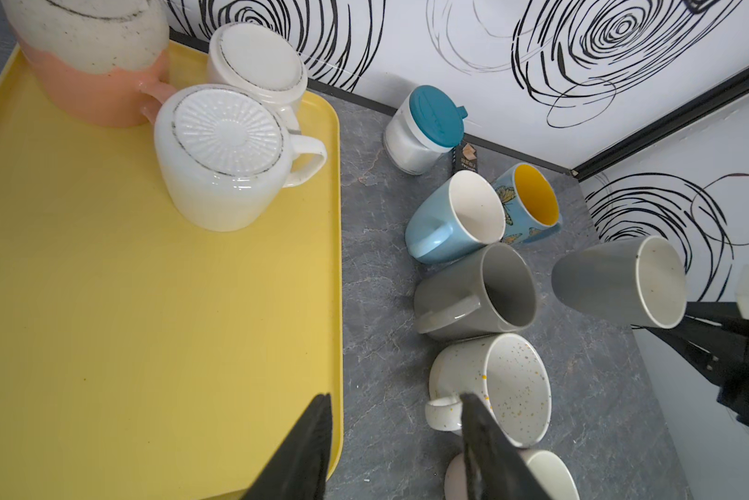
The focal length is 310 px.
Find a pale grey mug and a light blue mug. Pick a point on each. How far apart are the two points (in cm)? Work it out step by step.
Pale grey mug: at (476, 298), depth ≈ 28.4 cm
Light blue mug: at (457, 222), depth ≈ 30.7 cm
Gap in the image plane ≈ 6.6 cm
Depth gap = 30.7 - 28.4 = 2.3 cm
Straight-line distance = sqrt(gap in the image plane^2 + depth gap^2) = sqrt(6.6^2 + 2.3^2) = 7.0 cm
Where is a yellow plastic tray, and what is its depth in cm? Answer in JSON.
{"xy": [147, 337], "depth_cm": 23.2}
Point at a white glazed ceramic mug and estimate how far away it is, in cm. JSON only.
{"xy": [504, 386], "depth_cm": 34.1}
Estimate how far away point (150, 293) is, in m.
0.242
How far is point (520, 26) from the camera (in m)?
0.431
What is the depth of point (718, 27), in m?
0.470
